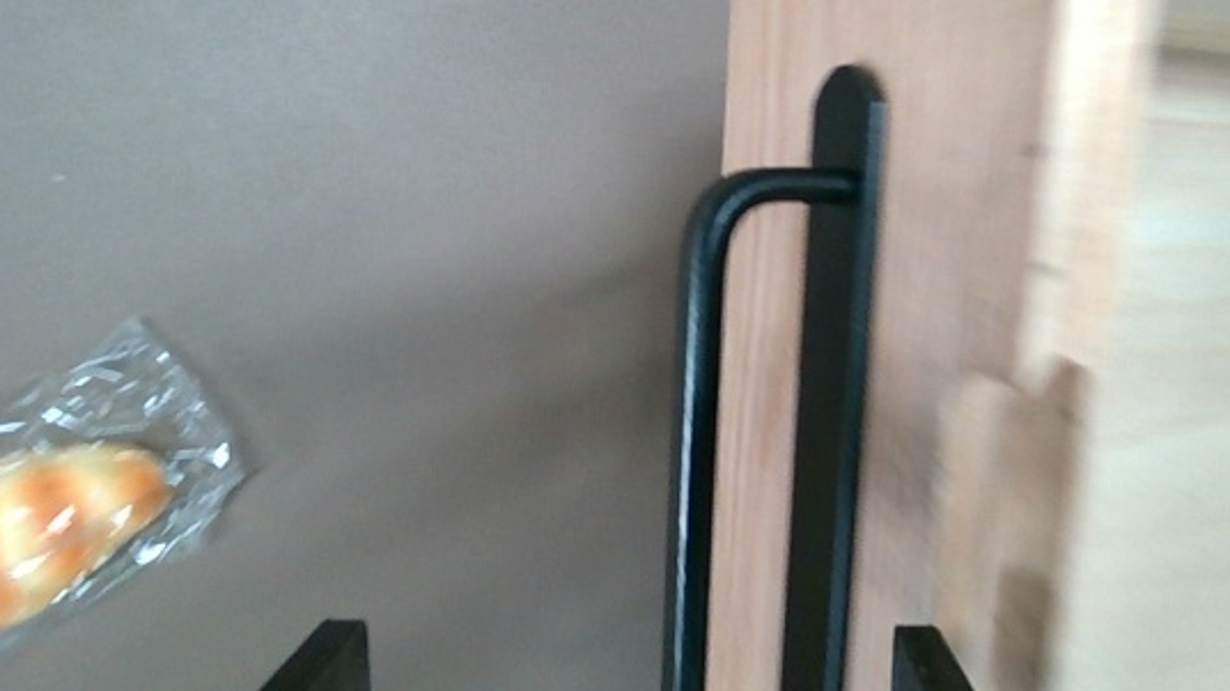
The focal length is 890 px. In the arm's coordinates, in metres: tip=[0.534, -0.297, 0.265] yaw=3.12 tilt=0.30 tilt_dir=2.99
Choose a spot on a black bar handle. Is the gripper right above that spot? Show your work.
Black bar handle: pixel (696, 503)
Where the gripper would land: (492, 313)
Error right in the picture ~ 0.013 m
Error up in the picture ~ 0.018 m (as if seen from straight overhead; perspective puts the point's pixel below the landing spot)
Picture right, in the arm's axes = (cos(yaw), sin(yaw)) = (cos(3.12), sin(3.12)) = (-1.000, 0.022)
Picture up, in the arm's axes = (-sin(yaw), cos(yaw)) = (-0.022, -1.000)
Move = error right * picture right + error up * picture up = 0.013 * (-1.000, 0.022) + 0.018 * (-0.022, -1.000) = (-0.013, -0.018) m
New position = tip + move = (0.534, -0.297) + (-0.013, -0.018) = (0.521, -0.315) m
Distance to move = sqrt((-0.013)**2 + (-0.018)**2) = 0.022 m
Lined up (within 0.02 m)? 0.022 >= 0.02, so no
